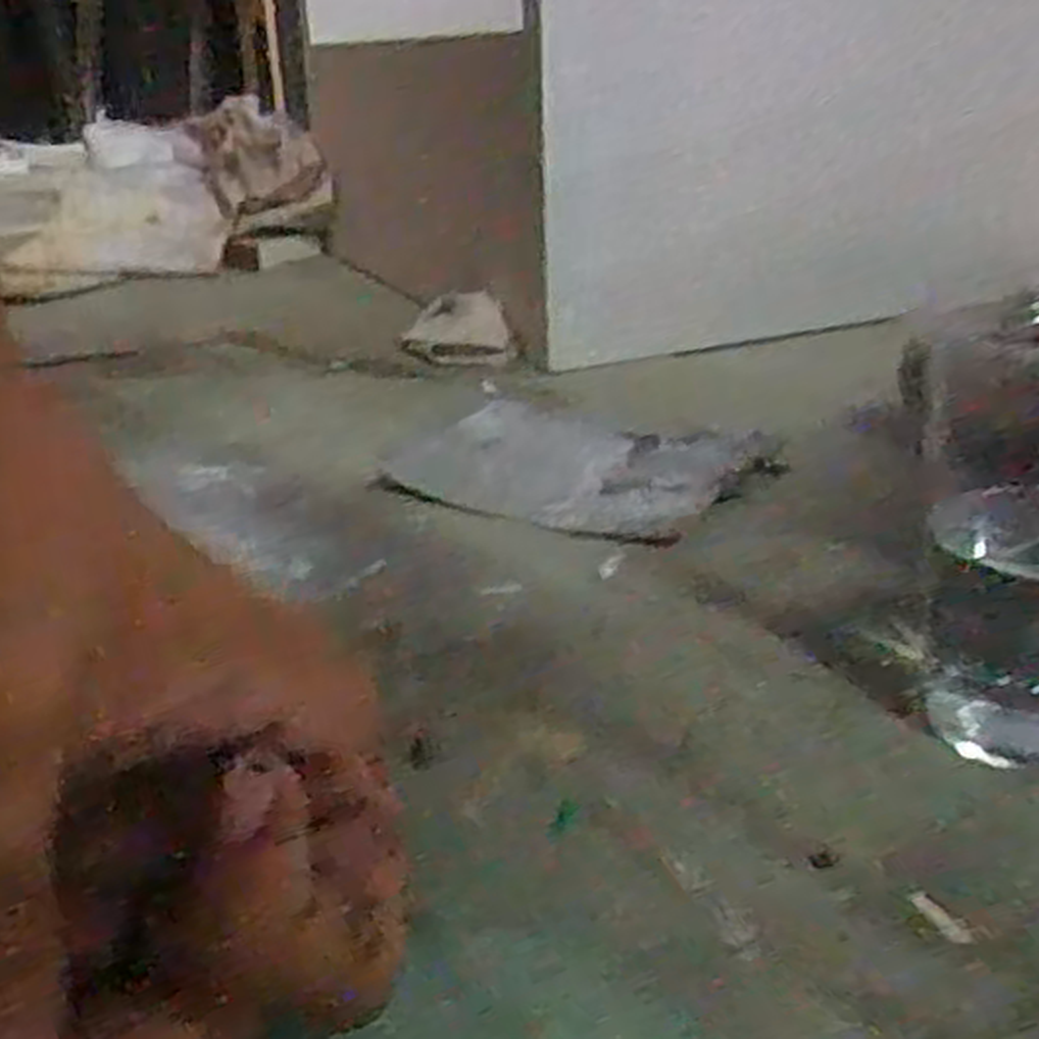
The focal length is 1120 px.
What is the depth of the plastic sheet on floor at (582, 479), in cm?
40.8
